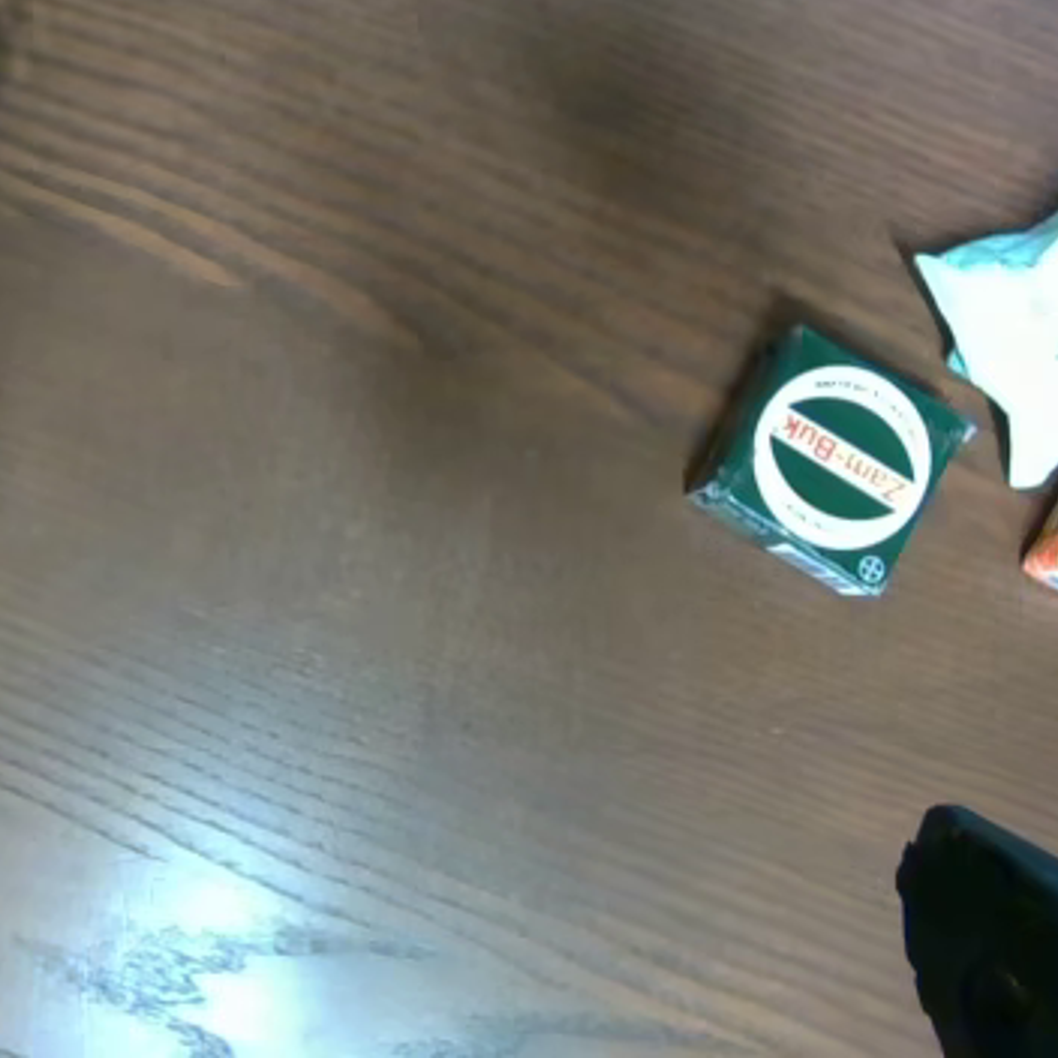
> 3.5 in: is the teal packet @ column 843, row 440 wider than that? (Y/N)
N.
